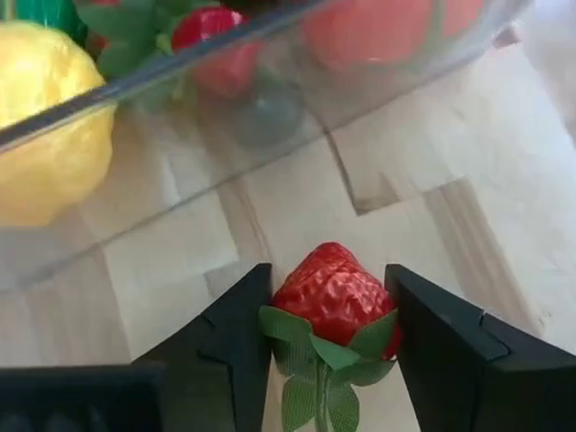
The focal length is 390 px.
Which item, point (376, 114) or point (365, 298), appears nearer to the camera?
point (365, 298)

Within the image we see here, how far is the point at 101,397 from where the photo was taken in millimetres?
35

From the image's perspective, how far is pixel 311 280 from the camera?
89mm

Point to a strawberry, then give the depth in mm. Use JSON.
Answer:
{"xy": [331, 292], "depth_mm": 86}

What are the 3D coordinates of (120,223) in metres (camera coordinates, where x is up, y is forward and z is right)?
(-0.003, 0.139, -0.059)

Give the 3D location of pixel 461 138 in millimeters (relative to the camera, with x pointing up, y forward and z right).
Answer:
(29, 144, 65)

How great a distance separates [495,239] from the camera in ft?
0.446

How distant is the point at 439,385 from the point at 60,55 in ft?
0.410

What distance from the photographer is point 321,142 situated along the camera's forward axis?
144 millimetres

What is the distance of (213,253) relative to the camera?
136 millimetres

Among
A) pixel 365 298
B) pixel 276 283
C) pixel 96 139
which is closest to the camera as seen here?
pixel 365 298

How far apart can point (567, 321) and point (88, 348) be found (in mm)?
162

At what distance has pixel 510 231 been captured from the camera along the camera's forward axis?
0.448 ft

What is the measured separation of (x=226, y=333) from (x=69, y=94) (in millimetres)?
82

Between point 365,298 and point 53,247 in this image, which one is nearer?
point 365,298

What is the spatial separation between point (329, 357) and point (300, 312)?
0.011m

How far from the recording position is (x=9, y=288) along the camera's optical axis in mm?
135

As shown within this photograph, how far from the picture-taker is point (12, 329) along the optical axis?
0.132 metres
